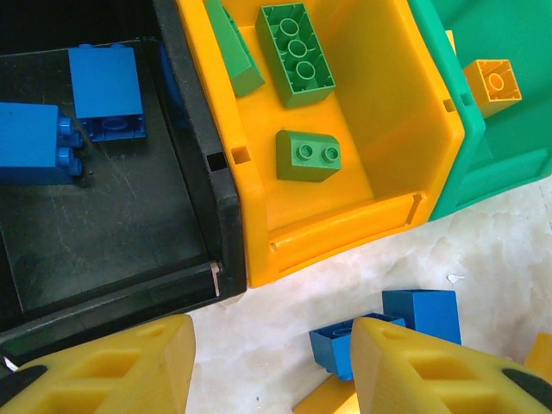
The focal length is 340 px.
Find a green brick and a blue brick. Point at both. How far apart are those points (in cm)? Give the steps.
Green brick: pixel (304, 79), depth: about 21.6 cm
Blue brick: pixel (104, 75), depth: about 17.3 cm
Offset across the image: about 10.7 cm
Depth offset = 21.6 - 17.3 = 4.3 cm
Distance = sqrt(offset across the image^2 + depth offset^2) = sqrt(10.7^2 + 4.3^2) = 11.5 cm
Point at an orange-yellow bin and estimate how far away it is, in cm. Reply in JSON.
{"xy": [392, 116], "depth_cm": 20.2}
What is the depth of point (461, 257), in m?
0.253
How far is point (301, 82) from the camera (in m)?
0.219
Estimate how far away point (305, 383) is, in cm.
20.5
